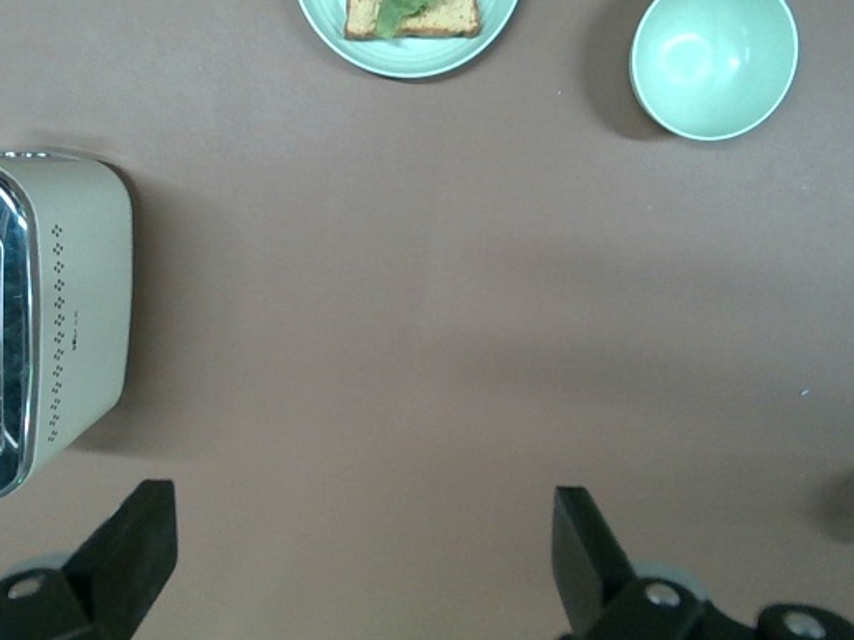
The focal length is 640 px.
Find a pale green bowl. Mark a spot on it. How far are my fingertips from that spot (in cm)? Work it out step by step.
Where the fingertips would meet: at (365, 520), depth ≈ 16.4 cm
Pale green bowl: at (715, 47), depth ≈ 55.8 cm
Ahead = object depth - fingertip depth = 55.8 - 16.4 = 39.4 cm
Right of the fingertips ≈ 28.2 cm
Down from the fingertips ≈ -26.5 cm
Total distance = sqrt(ahead^2 + right^2 + down^2) = sqrt(39.4^2 + 28.2^2 + (-26.5)^2) = 55.2 cm
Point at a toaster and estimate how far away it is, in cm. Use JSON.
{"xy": [0, 247], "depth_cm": 42.6}
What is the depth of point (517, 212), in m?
0.597
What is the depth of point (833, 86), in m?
0.575
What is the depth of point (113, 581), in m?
0.120
